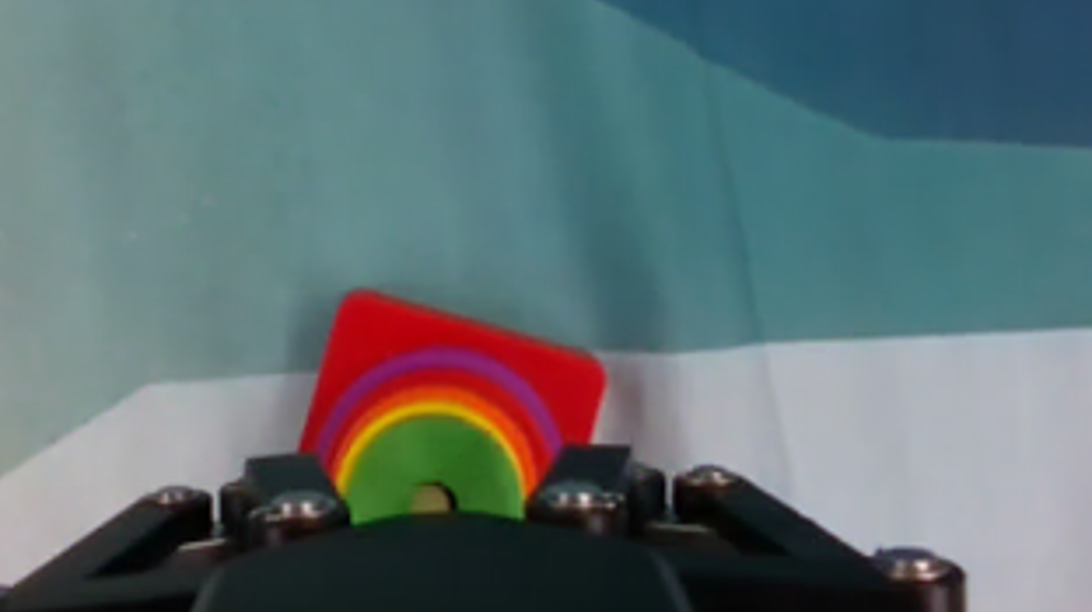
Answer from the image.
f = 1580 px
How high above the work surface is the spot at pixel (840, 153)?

~0.0 cm

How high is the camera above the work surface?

~34.5 cm

